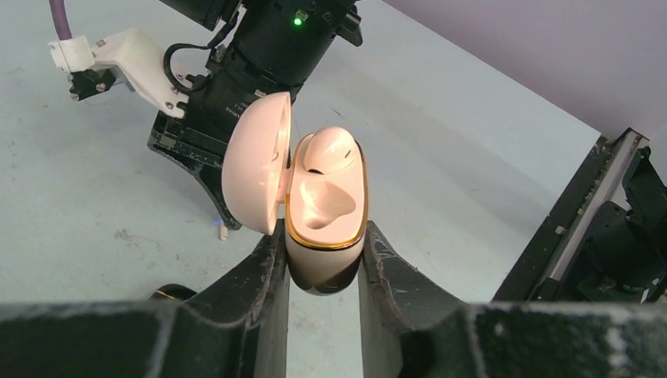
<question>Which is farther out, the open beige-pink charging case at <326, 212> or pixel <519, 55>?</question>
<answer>pixel <519, 55></answer>
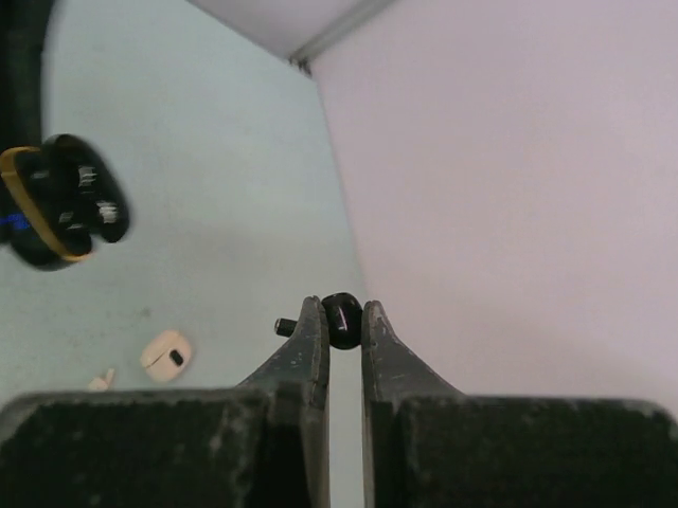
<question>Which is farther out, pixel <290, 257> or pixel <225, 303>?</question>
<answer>pixel <290, 257></answer>
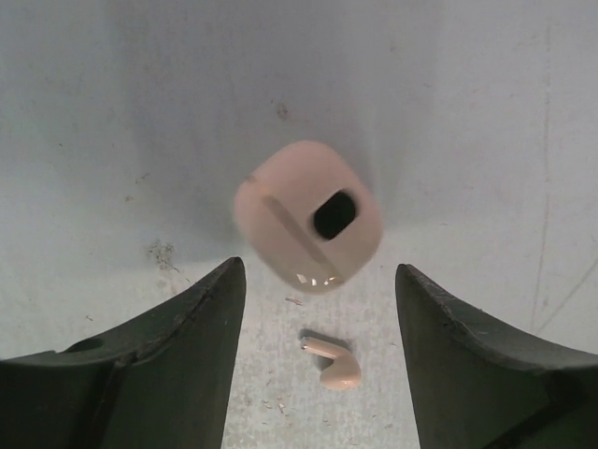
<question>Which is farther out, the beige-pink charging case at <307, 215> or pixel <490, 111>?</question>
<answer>pixel <490, 111></answer>
